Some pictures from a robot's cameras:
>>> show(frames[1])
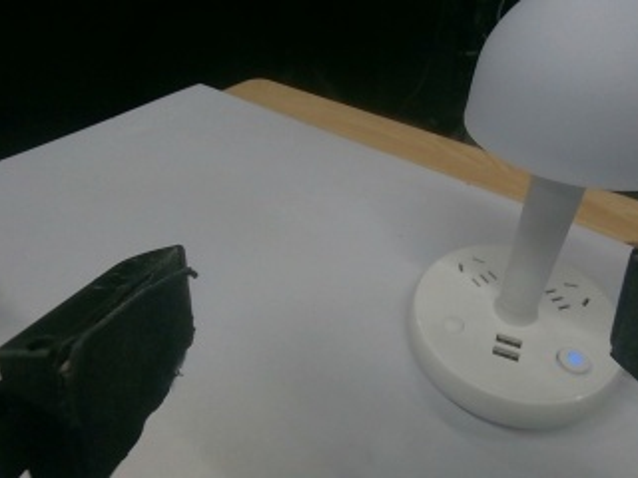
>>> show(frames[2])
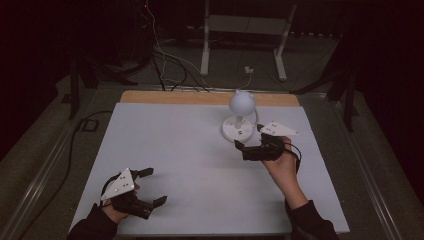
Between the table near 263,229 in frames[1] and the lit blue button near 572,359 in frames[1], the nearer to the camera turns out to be the lit blue button.
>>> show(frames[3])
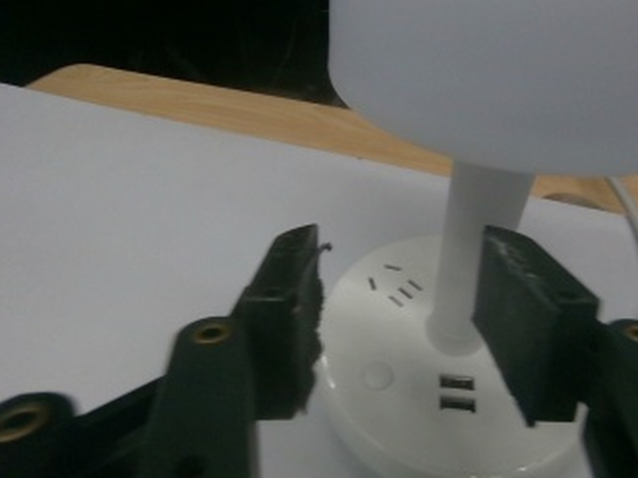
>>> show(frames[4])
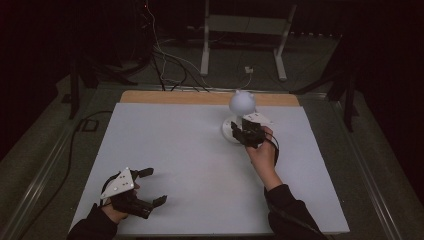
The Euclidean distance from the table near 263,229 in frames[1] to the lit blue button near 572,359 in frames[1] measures 0.236 m.
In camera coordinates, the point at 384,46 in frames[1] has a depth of 1.520 m.
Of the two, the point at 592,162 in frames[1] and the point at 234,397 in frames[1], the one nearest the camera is the point at 592,162 in frames[1].
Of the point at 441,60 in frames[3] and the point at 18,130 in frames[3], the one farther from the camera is the point at 18,130 in frames[3].
